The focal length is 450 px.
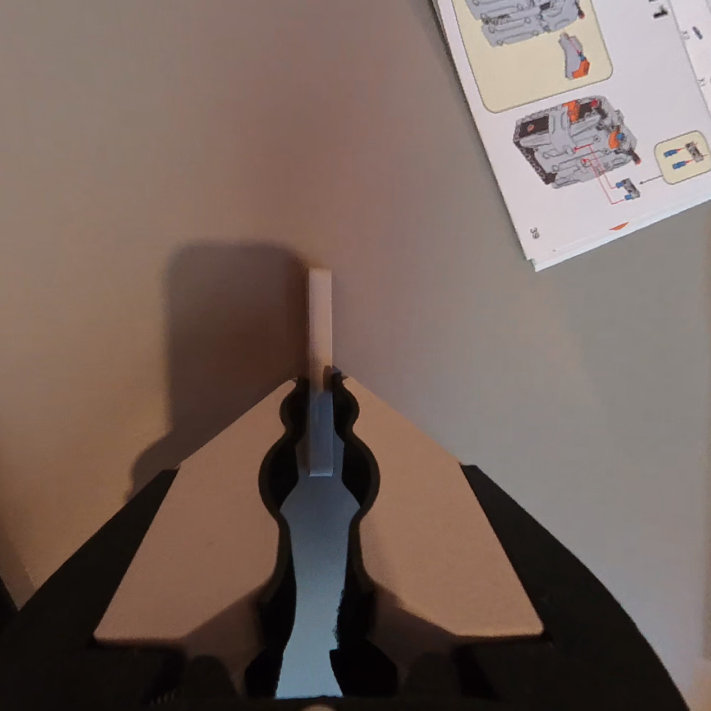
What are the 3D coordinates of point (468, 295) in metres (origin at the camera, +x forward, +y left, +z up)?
(0.177, -0.041, 0.021)

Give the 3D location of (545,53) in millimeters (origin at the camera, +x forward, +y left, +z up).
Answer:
(199, -72, 114)

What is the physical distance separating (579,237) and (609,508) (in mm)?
106

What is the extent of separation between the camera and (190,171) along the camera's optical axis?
0.160m

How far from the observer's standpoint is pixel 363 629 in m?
0.069

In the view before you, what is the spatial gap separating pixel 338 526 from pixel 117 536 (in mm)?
91

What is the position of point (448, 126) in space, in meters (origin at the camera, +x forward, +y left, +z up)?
(0.186, -0.033, 0.083)

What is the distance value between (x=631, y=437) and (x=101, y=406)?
0.197 m

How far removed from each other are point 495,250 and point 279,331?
88 mm

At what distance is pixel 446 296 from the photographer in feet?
0.573

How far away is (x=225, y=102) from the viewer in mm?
166

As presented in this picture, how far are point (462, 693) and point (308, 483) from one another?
0.100 metres

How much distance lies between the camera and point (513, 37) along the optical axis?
196mm

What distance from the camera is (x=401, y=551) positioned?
0.073m

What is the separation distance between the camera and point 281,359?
0.513 ft

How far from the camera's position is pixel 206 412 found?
14.8 cm

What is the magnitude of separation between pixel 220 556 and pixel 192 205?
0.125 metres

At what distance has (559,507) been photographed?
0.564 ft
